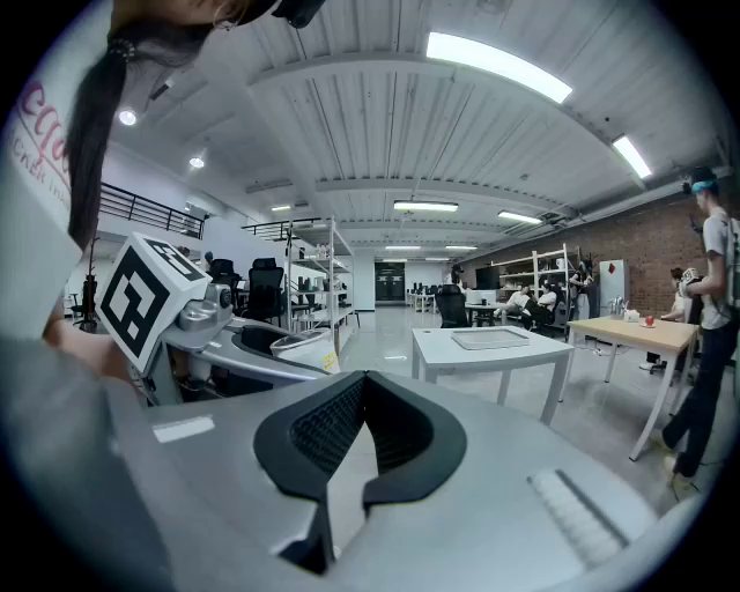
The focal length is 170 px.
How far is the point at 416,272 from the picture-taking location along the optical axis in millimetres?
5265

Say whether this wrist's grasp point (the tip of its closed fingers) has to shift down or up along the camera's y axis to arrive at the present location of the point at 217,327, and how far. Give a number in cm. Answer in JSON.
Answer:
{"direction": "up", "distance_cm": 2.4}

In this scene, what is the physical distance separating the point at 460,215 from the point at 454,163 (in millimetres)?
2025

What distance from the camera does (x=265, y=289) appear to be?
2.023 meters

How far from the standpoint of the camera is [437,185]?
240.8cm

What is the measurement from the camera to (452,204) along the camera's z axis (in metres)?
2.603

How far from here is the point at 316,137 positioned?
61.71 inches

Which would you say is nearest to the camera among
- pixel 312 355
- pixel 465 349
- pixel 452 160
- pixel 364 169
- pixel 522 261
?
pixel 312 355

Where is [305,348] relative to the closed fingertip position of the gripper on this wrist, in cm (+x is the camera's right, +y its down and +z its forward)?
(-4.2, -1.0, 1.8)

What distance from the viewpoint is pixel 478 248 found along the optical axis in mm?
4701

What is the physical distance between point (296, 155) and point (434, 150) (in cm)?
170.3

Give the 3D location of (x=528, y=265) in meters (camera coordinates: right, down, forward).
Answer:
(4.323, -0.747, 3.788)

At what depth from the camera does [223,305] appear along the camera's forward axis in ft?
0.433

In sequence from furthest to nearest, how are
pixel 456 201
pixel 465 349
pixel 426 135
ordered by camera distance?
pixel 456 201 → pixel 426 135 → pixel 465 349

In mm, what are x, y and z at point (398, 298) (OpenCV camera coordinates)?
(846, 192, 5319)

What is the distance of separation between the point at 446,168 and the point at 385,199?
52.65 inches

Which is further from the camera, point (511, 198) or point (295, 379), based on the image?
point (511, 198)

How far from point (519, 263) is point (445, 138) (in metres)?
4.249

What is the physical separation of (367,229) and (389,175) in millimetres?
2155

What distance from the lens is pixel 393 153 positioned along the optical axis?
1891mm

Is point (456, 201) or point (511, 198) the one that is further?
point (456, 201)

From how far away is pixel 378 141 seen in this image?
170.0 cm

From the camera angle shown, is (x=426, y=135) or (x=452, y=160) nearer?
(x=426, y=135)

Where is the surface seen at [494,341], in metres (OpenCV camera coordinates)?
(0.598, 0.238, 0.728)

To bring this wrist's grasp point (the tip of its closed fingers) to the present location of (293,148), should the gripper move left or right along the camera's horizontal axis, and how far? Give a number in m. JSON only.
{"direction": "left", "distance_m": 0.879}

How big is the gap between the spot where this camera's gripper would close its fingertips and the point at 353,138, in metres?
2.403

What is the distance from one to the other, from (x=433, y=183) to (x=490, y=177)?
37.17 inches
